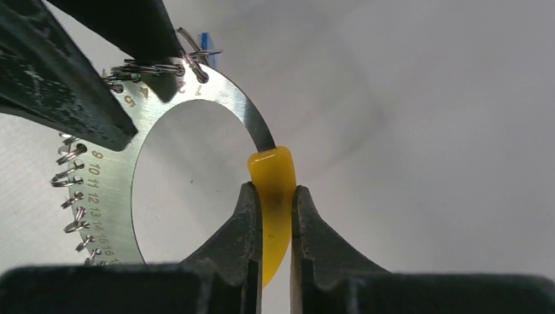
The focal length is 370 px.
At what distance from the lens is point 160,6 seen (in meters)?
0.118

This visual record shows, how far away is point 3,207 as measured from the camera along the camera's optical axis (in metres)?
0.246

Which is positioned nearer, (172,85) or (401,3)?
(172,85)

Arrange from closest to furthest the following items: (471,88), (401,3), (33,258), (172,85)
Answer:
1. (172,85)
2. (33,258)
3. (401,3)
4. (471,88)

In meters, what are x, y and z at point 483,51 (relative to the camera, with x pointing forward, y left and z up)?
(0.301, -0.173, 0.088)

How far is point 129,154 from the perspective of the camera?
0.477 feet

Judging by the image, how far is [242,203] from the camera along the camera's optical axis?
0.380ft

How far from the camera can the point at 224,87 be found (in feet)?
0.430

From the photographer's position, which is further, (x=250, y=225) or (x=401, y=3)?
(x=401, y=3)

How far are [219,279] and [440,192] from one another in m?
0.312

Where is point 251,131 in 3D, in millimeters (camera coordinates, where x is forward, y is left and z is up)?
(136, 10, 9)

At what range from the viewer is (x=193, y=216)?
0.891ft

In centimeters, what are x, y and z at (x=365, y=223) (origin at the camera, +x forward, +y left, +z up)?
(30.0, -7.2, -5.4)

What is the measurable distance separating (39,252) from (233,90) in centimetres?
21.2

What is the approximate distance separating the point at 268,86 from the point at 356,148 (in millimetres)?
85

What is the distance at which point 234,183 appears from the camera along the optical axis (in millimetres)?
274

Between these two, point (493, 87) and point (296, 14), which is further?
point (493, 87)

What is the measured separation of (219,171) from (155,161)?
45 millimetres

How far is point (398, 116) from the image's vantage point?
0.964 ft

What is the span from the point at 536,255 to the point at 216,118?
32.2 centimetres

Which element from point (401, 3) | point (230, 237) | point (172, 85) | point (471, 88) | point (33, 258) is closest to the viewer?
point (230, 237)

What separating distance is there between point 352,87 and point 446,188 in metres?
0.122

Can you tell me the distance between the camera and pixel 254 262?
0.076 meters
